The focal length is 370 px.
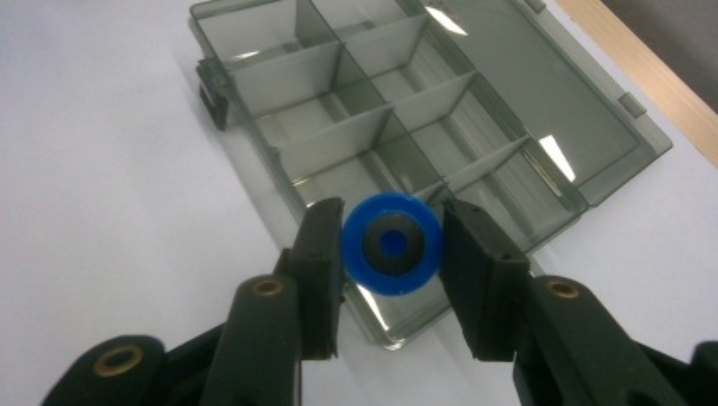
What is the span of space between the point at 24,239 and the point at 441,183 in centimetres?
19.3

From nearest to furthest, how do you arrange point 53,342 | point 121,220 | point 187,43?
point 53,342 < point 121,220 < point 187,43

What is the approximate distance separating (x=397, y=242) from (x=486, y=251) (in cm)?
2.5

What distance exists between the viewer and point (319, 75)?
0.697 feet

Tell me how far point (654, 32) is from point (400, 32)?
76.13 inches

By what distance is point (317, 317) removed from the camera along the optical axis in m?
0.062

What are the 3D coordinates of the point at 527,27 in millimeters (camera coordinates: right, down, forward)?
(138, -143, 299)

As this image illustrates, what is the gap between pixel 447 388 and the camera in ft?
0.581

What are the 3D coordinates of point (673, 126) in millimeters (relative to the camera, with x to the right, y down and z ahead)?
(250, -61, 290)

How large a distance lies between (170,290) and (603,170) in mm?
272

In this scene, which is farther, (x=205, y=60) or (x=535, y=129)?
(x=535, y=129)

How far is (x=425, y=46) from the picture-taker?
0.783 ft

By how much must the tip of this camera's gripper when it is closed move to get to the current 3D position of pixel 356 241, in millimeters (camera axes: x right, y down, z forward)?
(-9, 3, -22)

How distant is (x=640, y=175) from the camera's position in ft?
0.857

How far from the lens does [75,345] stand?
15.4 cm

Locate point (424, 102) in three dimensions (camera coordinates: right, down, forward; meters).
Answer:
(0.037, -0.056, 0.206)

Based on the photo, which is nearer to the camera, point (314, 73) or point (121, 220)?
point (121, 220)

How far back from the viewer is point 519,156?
0.213 metres

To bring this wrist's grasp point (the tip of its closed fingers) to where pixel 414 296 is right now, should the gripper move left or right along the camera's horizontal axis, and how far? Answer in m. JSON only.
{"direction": "right", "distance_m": 0.020}

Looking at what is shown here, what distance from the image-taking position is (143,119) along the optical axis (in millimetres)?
203

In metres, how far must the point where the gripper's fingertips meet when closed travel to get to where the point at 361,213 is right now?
0.024

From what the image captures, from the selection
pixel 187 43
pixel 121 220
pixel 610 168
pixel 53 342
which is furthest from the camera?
pixel 610 168

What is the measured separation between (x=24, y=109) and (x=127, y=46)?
0.211 feet

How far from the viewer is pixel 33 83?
0.651ft

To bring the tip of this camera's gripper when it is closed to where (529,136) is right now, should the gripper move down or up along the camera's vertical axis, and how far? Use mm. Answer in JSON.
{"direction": "up", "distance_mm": 42}

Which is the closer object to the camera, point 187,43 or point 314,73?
point 314,73
